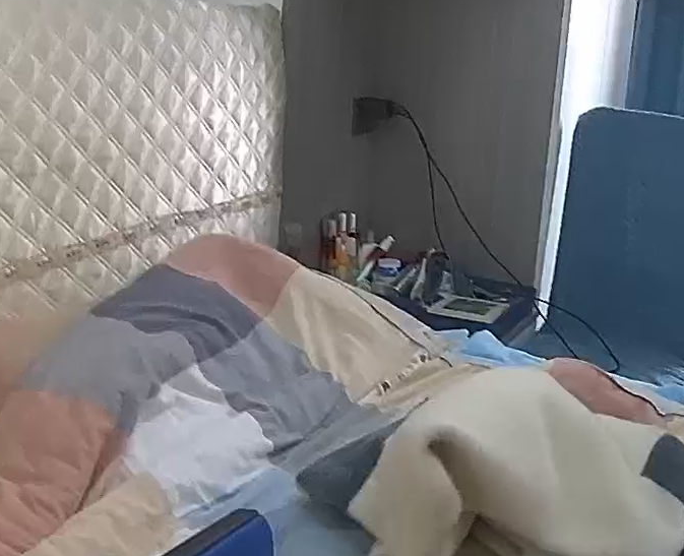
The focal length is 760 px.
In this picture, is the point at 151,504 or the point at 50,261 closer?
the point at 151,504

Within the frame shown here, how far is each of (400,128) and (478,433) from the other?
4.296 ft

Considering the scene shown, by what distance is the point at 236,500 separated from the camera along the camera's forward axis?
749mm

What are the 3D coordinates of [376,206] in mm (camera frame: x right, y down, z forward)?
(81, -171, 1877)

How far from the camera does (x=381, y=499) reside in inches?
25.56

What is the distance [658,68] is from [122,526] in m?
2.16

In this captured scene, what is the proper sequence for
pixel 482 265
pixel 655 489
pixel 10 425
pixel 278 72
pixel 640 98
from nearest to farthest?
pixel 655 489 < pixel 10 425 < pixel 278 72 < pixel 482 265 < pixel 640 98

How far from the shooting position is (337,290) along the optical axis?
1116 millimetres

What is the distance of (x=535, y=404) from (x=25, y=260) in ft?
2.40

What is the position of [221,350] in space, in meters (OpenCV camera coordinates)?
(-0.150, 0.085, 0.945)

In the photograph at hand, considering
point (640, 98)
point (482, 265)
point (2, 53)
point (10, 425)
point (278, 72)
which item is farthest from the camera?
point (640, 98)

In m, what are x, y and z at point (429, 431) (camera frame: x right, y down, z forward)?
(0.067, 0.120, 0.602)

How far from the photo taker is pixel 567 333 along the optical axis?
166.4 cm

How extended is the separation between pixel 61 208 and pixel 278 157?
555 mm

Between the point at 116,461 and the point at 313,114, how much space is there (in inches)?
41.20

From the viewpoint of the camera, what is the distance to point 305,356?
1.01 meters

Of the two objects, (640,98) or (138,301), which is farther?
(640,98)

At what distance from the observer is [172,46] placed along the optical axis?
3.995 feet

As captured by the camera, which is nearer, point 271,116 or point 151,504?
point 151,504

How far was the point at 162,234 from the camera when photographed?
1251 millimetres

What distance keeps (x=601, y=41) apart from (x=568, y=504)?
1.57m

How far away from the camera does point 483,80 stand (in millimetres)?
1711

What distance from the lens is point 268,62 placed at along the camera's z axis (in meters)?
1.44
